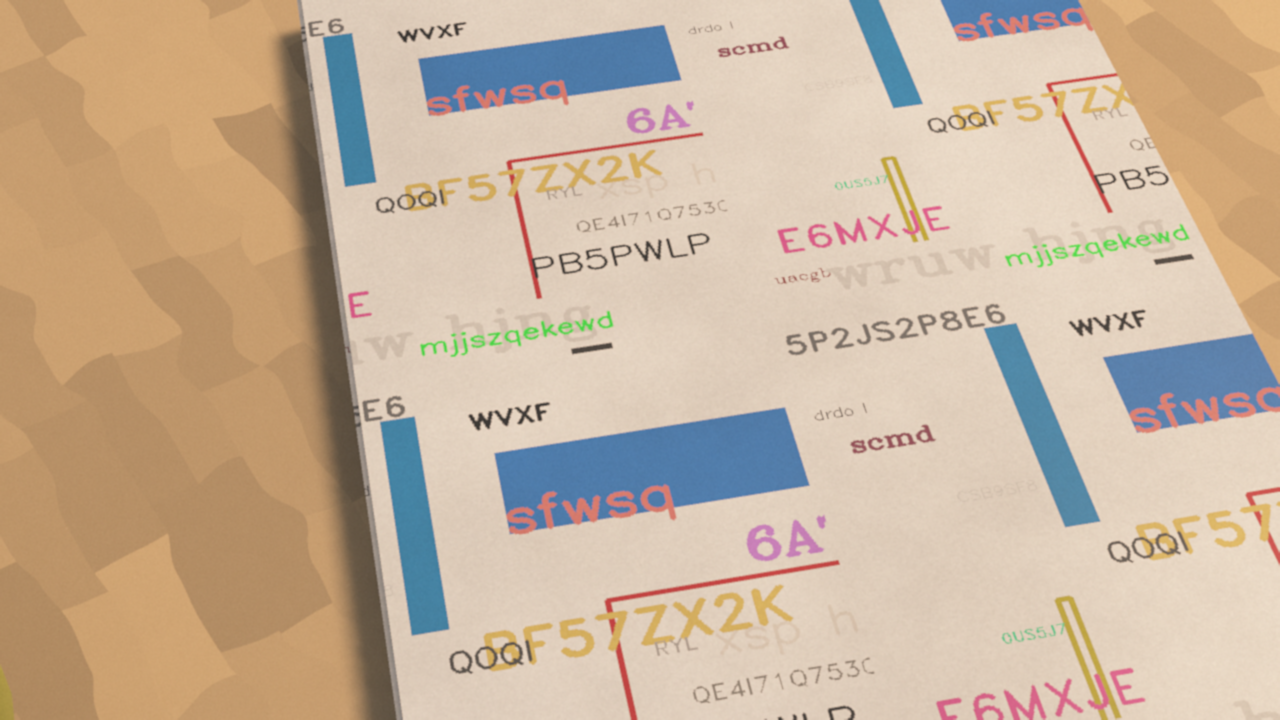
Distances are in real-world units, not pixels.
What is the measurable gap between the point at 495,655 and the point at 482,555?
0.02 metres

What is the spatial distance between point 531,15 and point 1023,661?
0.19m

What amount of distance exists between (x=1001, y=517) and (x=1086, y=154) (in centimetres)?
9.7

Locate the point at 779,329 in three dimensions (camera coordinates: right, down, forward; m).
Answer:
(0.026, -0.006, 0.422)

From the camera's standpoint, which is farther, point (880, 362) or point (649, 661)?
point (880, 362)

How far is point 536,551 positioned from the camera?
388mm

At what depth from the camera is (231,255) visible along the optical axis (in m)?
0.45

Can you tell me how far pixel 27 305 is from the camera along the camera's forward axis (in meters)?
0.45

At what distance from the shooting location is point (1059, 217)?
44.1 cm

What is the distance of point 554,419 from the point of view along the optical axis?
408 millimetres

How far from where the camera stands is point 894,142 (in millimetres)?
457

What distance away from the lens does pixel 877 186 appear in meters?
0.45

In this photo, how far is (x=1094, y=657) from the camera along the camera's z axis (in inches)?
14.57

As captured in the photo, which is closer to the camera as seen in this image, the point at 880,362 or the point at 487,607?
the point at 487,607

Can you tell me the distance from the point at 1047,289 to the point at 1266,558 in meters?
0.07

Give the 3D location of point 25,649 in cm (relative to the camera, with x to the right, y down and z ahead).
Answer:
(-10.5, 4.9, 38.8)

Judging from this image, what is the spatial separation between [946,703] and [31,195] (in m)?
0.22

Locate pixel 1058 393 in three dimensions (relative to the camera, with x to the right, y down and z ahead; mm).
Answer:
(75, 6, 410)

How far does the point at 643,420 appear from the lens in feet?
1.34

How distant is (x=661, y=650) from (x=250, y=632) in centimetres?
7.2
